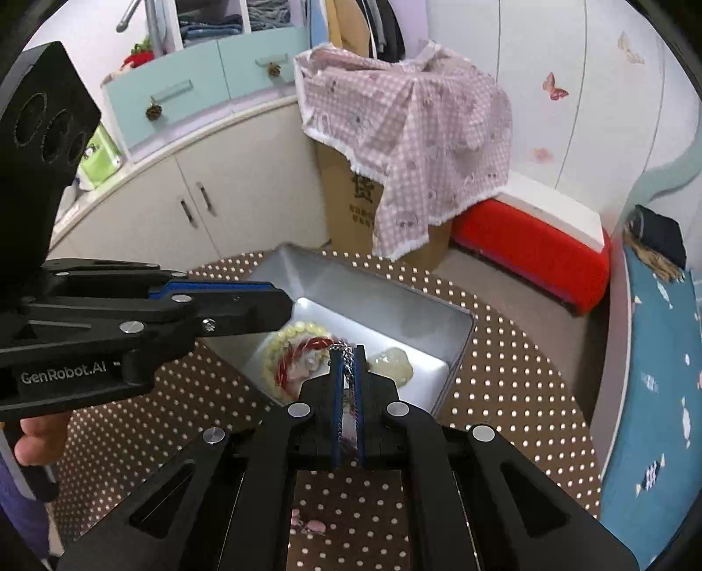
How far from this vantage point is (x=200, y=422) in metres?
0.178

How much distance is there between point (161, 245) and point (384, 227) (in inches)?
26.21

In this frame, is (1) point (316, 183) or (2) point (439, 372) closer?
(2) point (439, 372)

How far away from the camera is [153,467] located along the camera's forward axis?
0.486 feet

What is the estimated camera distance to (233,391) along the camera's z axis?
0.196 m

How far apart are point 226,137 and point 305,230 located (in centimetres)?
55.2

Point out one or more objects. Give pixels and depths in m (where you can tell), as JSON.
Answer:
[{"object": "silver metal tin", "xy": [395, 299], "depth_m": 0.169}, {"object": "pale green bead bracelet", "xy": [290, 332]}, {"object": "small pink charm", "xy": [309, 525], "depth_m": 0.122}, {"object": "red bracelet", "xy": [303, 349]}, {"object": "pink checked cloth", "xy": [408, 132], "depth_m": 0.585}, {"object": "silver chain", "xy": [347, 356]}]

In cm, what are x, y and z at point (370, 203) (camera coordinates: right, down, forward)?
(8.9, -32.1, 93.4)

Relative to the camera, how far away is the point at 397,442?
7.0 cm

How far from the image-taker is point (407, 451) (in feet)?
0.210

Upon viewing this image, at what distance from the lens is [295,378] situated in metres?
0.189

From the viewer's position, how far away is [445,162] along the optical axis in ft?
2.364

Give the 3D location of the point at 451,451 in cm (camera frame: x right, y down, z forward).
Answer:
(3.0, 4.5, 6.3)

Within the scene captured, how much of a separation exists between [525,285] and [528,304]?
11.3 cm

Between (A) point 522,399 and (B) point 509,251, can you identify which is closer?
(A) point 522,399

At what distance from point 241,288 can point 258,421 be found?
122 millimetres

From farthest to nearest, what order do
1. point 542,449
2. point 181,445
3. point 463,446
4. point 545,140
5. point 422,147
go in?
point 545,140 → point 422,147 → point 181,445 → point 542,449 → point 463,446

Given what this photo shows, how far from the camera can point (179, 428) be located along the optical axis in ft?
0.570
